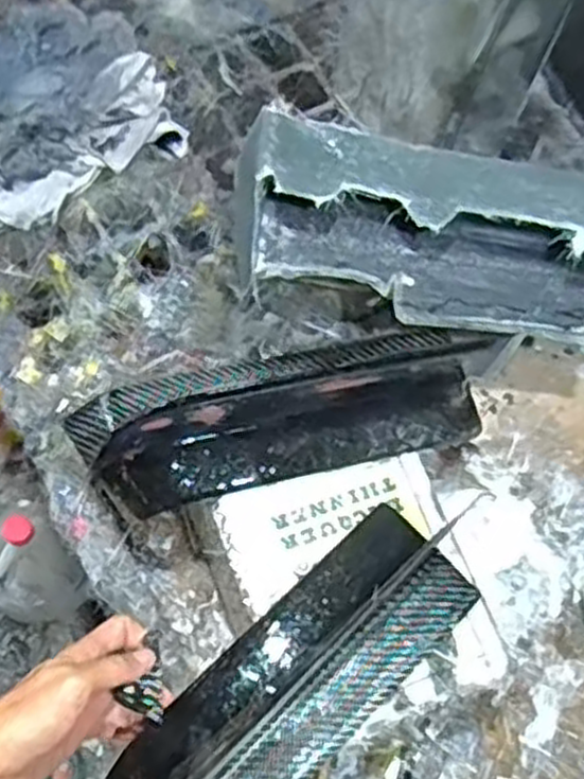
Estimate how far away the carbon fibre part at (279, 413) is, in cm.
57.4
